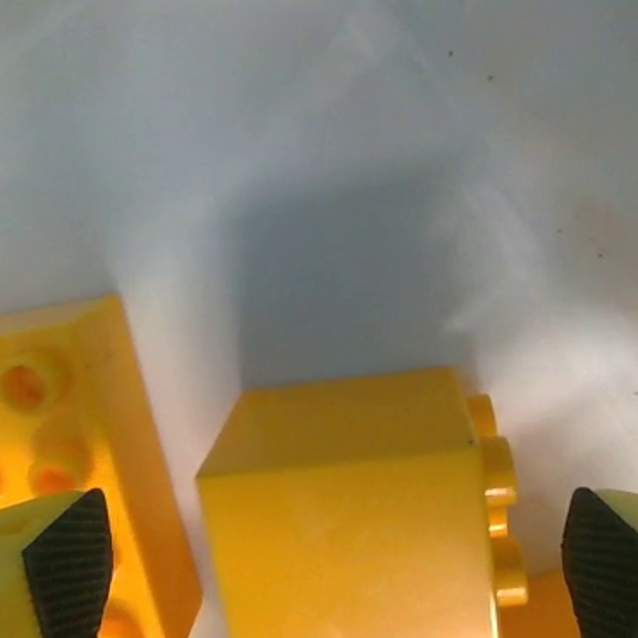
Alignment to the yellow brick, two components please: lateral and vertical.
right by 0.003 m / up by 0.009 m
